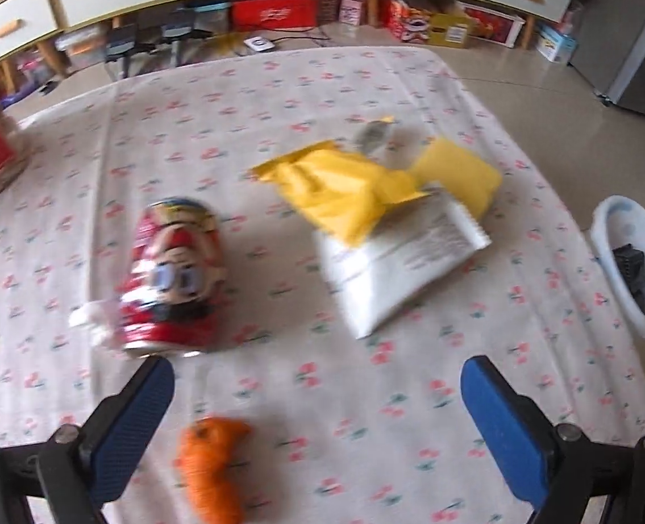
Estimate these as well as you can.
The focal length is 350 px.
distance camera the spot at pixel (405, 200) about 0.181 m
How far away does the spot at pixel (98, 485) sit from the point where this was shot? about 0.055 m
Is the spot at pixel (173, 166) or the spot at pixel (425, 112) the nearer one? the spot at pixel (173, 166)
